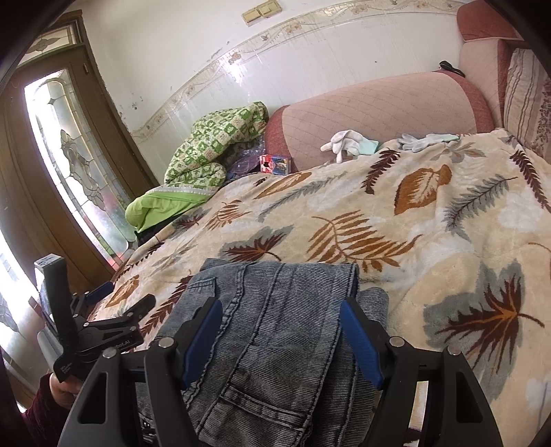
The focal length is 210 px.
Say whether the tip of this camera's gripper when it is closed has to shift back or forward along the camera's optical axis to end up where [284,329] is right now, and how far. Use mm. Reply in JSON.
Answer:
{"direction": "forward", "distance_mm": 36}

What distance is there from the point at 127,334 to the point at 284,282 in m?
0.166

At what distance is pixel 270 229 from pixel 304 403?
1.042 ft

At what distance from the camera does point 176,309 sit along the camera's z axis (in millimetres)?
242

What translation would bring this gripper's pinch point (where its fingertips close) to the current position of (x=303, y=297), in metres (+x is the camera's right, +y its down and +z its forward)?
(0.020, 0.011, 0.049)

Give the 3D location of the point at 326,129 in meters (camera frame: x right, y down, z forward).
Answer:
(0.141, -0.334, 0.550)

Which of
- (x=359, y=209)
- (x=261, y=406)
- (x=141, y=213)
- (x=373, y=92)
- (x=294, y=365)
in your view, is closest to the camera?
(x=261, y=406)

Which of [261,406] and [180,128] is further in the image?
[180,128]

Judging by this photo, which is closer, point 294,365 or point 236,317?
point 294,365

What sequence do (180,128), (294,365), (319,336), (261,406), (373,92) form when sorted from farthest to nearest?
(180,128)
(373,92)
(319,336)
(294,365)
(261,406)

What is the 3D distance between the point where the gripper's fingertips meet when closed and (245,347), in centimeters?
6.3

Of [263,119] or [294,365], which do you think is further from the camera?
[263,119]

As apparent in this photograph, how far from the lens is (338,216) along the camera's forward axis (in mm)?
340

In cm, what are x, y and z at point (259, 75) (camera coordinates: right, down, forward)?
(-8.8, -73.3, 71.2)

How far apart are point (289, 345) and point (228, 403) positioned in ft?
0.223

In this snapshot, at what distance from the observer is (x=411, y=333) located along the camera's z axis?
13.9 centimetres

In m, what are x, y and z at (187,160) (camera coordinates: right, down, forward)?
(-0.331, -0.298, 0.673)

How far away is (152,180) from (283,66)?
1015 mm

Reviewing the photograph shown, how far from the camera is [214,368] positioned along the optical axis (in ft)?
0.475

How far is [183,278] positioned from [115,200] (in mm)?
973

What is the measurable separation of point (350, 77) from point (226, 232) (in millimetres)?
773

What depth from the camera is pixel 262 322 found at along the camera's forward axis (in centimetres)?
16.9

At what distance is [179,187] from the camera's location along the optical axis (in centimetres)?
65.5

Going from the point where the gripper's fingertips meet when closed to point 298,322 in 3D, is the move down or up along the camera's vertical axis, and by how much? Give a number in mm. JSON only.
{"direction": "down", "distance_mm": 31}

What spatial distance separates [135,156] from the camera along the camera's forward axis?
3.362ft

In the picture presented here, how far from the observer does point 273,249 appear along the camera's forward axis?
1.119ft

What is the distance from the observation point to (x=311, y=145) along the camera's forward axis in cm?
58.9
